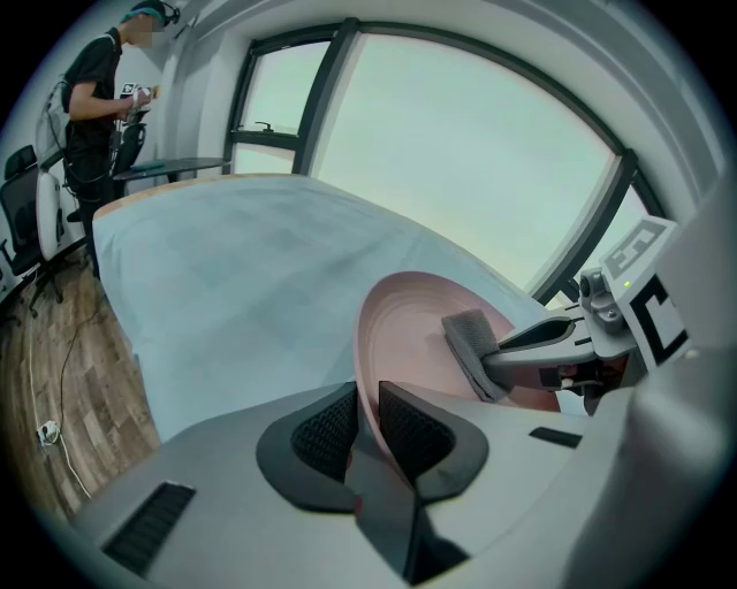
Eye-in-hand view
Which is further off, pixel (445, 228) or pixel (523, 333)? Tell me briefly. Given pixel (445, 228) and pixel (523, 333), the farther one from the lens is pixel (445, 228).
how far between pixel (264, 328) and pixel (445, 228)
Tell me briefly. The actual distance between pixel (264, 328) and pixel (445, 228) is close to 975 millimeters.
quick check: pixel (317, 219) or pixel (264, 328) closer to cam? Tell me briefly. Comparing pixel (317, 219) and pixel (264, 328), the smaller distance from the camera belongs to pixel (264, 328).
